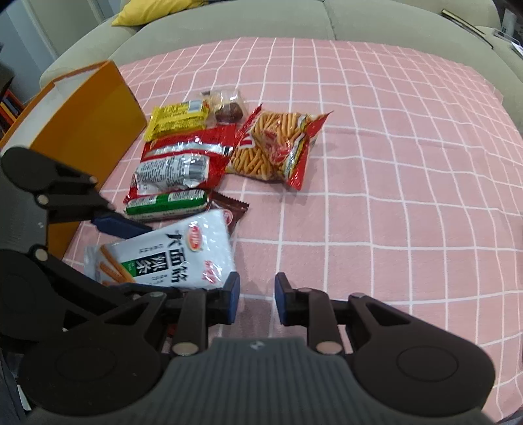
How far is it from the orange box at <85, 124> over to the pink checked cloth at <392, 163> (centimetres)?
32.8 centimetres
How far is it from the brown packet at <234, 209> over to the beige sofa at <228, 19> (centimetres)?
56.9 centimetres
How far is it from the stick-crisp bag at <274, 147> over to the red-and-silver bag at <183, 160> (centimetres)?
8.6 centimetres
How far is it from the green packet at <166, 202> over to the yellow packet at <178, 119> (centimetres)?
12.4 centimetres
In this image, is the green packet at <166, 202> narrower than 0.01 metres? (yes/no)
no
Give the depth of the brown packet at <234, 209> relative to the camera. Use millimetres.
Somewhere near 205 millimetres.
